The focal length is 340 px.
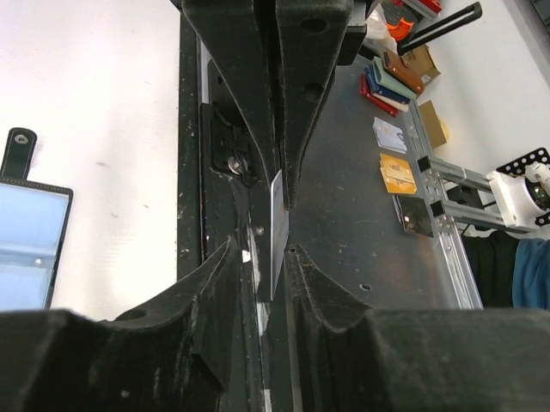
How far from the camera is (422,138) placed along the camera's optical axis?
80.7 centimetres

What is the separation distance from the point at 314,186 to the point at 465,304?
1.291ft

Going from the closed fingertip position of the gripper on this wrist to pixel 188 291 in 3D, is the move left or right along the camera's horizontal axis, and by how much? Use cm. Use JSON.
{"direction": "left", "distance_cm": 1.7}

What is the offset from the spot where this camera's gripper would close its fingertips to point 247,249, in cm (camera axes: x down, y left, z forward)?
(3.2, 3.3, 28.5)

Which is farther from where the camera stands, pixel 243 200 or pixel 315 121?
pixel 243 200

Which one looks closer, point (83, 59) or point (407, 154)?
point (83, 59)

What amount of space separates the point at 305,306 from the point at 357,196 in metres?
0.540

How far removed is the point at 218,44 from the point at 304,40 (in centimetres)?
2.8

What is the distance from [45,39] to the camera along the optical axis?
1.294 ft

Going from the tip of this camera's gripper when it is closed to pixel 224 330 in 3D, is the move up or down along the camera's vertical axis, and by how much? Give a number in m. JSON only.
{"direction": "down", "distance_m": 0.020}

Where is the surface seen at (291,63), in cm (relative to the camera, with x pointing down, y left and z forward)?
(-5.0, -0.5, 11.5)

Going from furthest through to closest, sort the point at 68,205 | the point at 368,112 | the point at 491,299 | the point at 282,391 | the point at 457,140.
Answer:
the point at 457,140 > the point at 491,299 > the point at 368,112 > the point at 282,391 > the point at 68,205

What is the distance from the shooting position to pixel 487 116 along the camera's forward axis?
6.654 feet

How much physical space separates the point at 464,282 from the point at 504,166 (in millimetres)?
1483

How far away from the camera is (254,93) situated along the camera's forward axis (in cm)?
13.2

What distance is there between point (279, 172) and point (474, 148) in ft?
7.482

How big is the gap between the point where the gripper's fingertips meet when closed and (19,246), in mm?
269

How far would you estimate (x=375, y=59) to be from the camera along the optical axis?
0.726 m

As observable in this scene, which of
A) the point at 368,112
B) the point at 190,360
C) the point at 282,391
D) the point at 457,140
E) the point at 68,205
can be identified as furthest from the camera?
the point at 457,140

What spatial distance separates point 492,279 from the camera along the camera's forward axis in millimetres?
863

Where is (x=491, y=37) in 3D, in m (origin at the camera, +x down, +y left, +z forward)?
(-1.080, -1.335, 2.076)

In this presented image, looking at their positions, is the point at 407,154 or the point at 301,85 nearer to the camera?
the point at 301,85

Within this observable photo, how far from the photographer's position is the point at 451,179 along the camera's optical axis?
80.5 cm

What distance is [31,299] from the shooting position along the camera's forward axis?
0.287 metres

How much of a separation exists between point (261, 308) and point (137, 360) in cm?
37.6

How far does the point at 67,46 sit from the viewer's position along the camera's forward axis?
0.406 meters

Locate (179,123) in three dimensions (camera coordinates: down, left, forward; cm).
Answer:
(-11.7, 13.2, 45.3)
